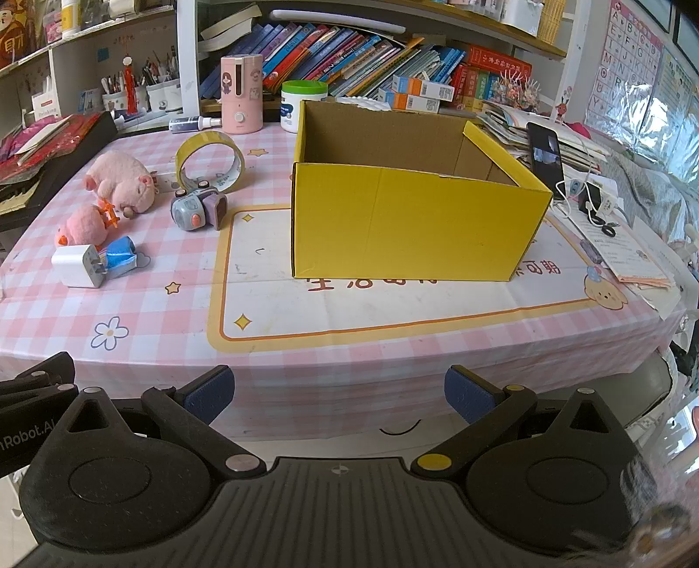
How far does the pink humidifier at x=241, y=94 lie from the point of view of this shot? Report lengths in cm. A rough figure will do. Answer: Approximately 51 cm
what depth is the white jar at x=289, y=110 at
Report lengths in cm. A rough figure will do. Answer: Approximately 55 cm
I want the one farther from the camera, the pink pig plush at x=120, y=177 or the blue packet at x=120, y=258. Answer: The pink pig plush
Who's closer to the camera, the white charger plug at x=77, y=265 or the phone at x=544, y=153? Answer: The white charger plug
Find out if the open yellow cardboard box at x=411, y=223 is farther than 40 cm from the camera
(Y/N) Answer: N
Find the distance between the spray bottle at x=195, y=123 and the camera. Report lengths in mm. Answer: Approximately 570 mm
